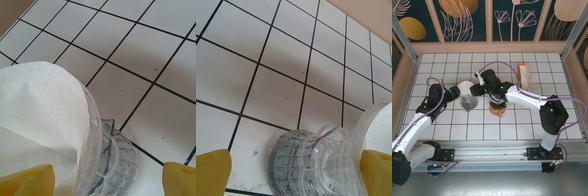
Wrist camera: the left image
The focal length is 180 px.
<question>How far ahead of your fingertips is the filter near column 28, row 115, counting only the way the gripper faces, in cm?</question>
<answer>Around 4.1 centimetres</answer>
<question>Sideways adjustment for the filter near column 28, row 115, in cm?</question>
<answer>5.6 centimetres left</answer>
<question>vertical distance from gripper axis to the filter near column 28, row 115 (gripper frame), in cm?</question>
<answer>1.2 centimetres up</answer>
